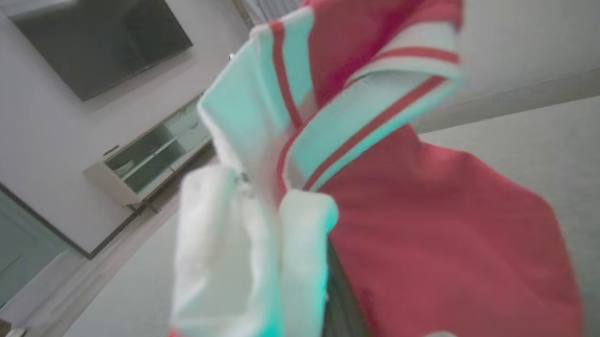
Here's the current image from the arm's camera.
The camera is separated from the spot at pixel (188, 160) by 209 cm.
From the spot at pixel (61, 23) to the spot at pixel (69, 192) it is 117 cm.
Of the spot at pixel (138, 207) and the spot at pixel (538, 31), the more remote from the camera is the spot at pixel (138, 207).
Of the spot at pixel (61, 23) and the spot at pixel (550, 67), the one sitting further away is the spot at pixel (61, 23).
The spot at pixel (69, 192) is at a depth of 169 cm.
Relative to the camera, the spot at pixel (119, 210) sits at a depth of 189 cm.
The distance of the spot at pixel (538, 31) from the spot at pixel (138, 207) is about 234 cm.
